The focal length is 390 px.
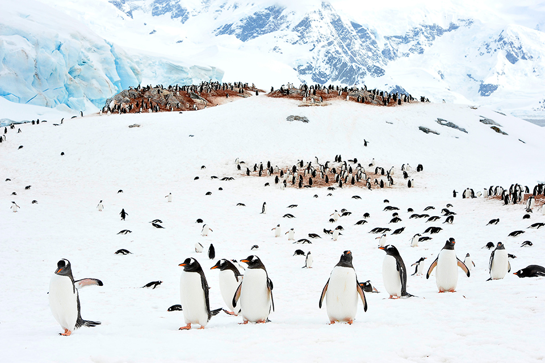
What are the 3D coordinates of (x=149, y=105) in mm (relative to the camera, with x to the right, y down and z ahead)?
(-11922, -7373, 37625)

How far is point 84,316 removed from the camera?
643 cm

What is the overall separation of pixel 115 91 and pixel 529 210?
57348 millimetres

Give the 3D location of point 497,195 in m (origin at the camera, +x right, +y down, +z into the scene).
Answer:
(9.77, 0.63, 16.95)

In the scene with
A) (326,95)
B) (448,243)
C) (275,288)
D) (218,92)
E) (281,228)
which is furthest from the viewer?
(218,92)

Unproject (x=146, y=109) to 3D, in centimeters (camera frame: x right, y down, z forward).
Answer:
(-1178, -675, 3634)

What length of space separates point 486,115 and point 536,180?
15.4m

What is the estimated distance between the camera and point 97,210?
1542cm

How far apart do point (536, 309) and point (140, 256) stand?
29.1 feet

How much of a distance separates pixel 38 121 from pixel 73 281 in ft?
100.0

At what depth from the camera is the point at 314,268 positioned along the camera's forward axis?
1004 cm

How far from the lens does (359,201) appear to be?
18.7 metres

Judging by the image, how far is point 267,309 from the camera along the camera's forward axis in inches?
213

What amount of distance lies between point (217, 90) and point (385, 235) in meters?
37.6

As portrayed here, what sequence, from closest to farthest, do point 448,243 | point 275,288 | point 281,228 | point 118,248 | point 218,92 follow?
1. point 448,243
2. point 275,288
3. point 118,248
4. point 281,228
5. point 218,92

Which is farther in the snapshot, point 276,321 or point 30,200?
point 30,200

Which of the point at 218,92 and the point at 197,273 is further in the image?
the point at 218,92

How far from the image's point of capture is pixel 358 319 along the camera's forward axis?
5.61m

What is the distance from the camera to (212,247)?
34.4 ft

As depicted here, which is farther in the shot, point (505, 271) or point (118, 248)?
point (118, 248)

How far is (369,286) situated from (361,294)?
2681 mm

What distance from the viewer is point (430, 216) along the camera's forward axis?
14641 mm

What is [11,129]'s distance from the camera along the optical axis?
93.1ft
